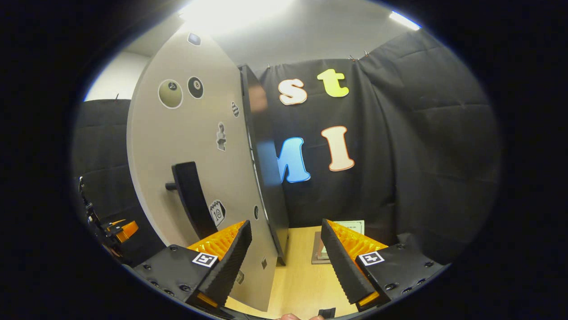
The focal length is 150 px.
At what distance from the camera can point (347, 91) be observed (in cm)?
85.4

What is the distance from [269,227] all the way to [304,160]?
54.1cm

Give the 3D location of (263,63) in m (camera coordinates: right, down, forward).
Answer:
(-0.174, -0.915, 0.934)

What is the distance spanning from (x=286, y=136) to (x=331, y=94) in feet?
1.550

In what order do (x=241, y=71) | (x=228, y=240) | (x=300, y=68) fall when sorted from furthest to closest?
(x=300, y=68) → (x=241, y=71) → (x=228, y=240)

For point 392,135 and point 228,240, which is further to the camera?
point 392,135

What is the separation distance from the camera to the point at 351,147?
2.789 ft

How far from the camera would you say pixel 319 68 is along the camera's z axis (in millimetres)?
872

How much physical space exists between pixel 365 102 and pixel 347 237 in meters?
0.989

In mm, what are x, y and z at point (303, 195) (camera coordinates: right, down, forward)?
(124, 250, 872)

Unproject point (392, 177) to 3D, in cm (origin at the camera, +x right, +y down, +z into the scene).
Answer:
(64.9, 11.2, 67.4)

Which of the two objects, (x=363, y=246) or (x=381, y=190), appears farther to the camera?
(x=381, y=190)

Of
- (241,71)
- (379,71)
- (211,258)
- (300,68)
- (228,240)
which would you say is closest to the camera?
(211,258)

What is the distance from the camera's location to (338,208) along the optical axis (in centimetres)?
85.9

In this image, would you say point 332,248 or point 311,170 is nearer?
point 332,248

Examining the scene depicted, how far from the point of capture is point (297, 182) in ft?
2.857

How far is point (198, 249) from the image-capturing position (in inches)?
2.92

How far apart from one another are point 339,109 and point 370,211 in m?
0.807

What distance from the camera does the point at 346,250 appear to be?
0.256ft

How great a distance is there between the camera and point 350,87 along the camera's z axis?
2.769 feet

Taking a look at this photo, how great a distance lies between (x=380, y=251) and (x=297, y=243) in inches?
29.63

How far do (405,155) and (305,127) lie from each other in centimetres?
63.8

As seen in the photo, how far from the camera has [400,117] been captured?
0.590m
